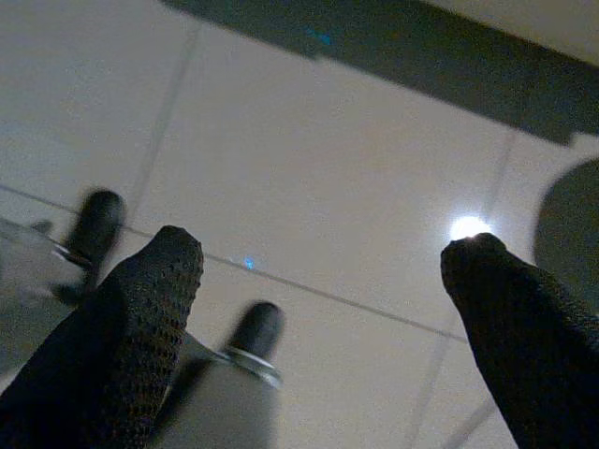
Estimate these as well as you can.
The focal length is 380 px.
From the viewpoint of this photo, the spot at (500, 345) is 3 in away.
The spot at (177, 106) is at a depth of 24 in.
From the look of it, the spot at (313, 256) is 24 in from the camera.
